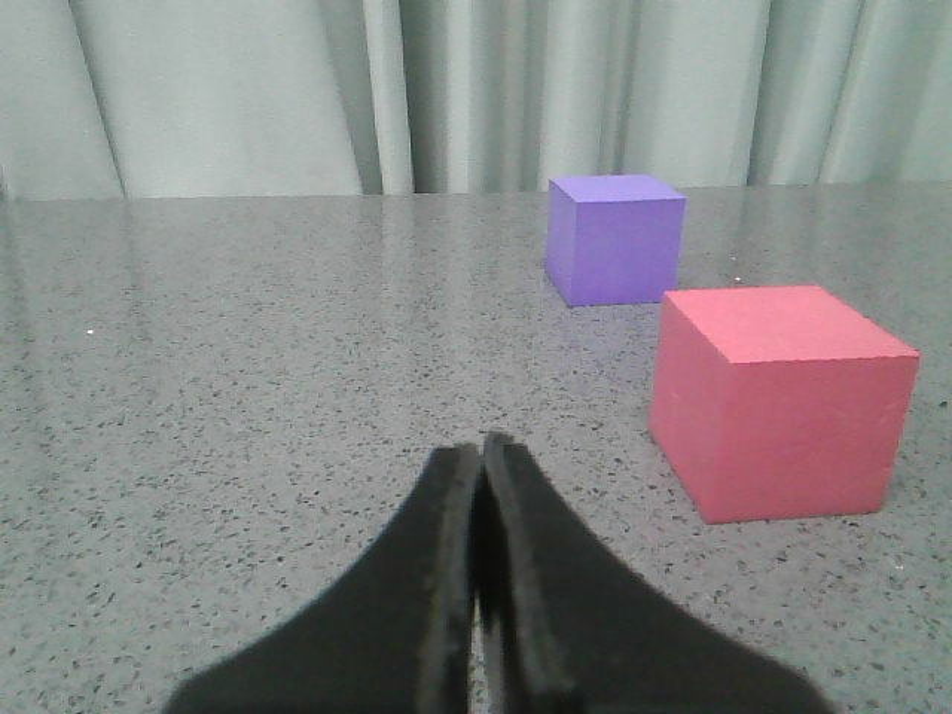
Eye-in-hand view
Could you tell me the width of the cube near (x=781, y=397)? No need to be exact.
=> about 9 centimetres
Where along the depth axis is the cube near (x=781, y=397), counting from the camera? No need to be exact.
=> about 22 centimetres
